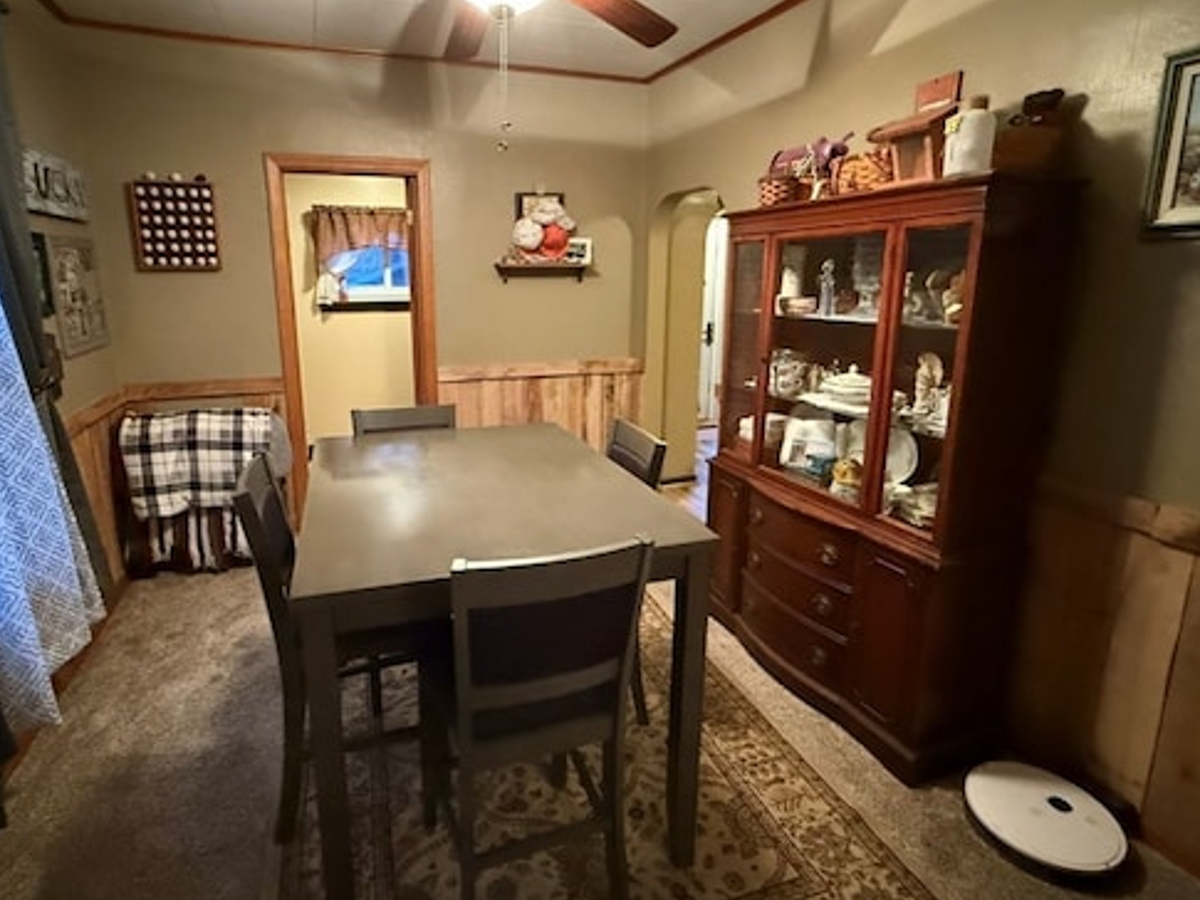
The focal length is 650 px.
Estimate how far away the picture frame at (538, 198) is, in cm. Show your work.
Edges: (513, 205), (565, 205)
True size ≈ 29.7 cm
Size in pixels = 565 - 513 = 52 px
Distance = focal length * true size / size in pixels = 650 * 29.7 / 52 = 371.2 cm
